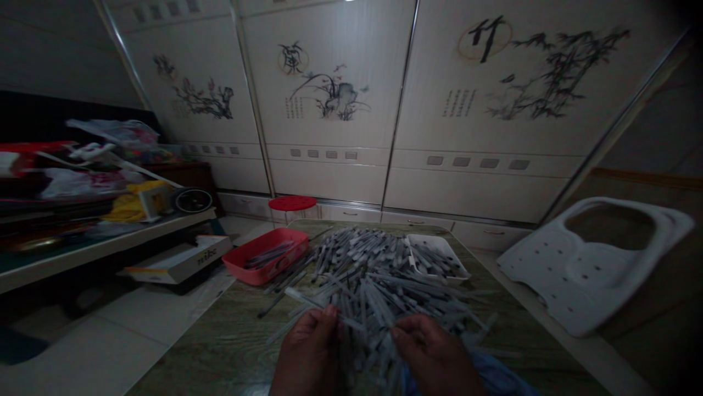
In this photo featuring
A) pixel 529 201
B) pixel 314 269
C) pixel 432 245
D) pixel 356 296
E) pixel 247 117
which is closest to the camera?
pixel 356 296

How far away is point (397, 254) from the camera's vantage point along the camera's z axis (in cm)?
50.9

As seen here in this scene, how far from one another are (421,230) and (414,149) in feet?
2.291

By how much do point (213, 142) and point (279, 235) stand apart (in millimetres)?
1525

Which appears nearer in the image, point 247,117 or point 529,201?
point 529,201

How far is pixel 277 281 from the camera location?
0.442 meters

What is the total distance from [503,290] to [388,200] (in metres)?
0.944

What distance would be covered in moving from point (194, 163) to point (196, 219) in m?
0.747

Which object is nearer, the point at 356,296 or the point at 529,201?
the point at 356,296

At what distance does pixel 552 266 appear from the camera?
3.022 ft

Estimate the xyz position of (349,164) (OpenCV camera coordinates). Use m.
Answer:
(-0.024, -0.370, 1.276)

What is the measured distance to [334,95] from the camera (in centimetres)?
106.9

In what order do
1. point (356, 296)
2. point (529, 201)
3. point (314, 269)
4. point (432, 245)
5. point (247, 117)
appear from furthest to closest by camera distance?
point (247, 117) → point (529, 201) → point (432, 245) → point (314, 269) → point (356, 296)

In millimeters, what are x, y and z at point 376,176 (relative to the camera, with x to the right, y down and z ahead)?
(165, -255, 1253)

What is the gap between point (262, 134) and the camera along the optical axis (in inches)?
52.47

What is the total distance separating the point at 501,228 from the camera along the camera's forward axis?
1.234m

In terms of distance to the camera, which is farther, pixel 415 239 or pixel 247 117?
pixel 247 117

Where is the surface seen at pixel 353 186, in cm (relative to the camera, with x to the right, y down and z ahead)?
(0.3, -17.2, 134.8)

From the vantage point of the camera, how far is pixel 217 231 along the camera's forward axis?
134.2cm

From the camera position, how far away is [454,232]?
1289 mm

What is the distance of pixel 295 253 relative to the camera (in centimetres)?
49.5

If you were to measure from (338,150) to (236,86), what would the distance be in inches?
33.74

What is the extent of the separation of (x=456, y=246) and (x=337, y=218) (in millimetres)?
1023
